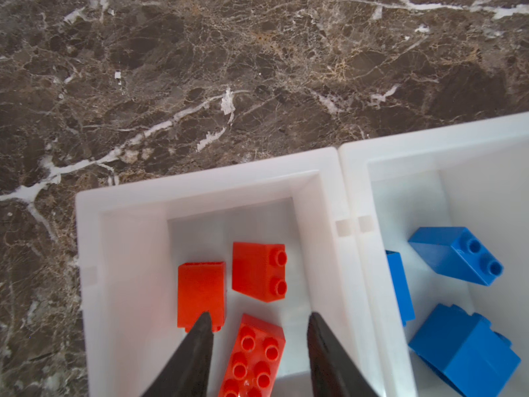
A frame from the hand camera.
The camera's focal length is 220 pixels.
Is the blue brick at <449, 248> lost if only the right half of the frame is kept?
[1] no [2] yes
1
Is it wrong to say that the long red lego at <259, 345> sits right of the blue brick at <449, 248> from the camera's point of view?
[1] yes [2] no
1
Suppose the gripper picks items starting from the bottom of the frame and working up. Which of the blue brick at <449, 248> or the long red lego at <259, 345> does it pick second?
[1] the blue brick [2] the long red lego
1
